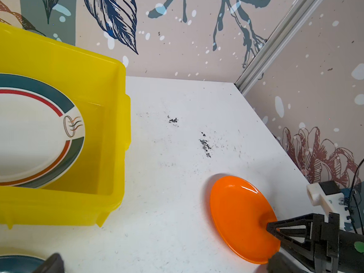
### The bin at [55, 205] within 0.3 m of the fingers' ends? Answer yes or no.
Yes.

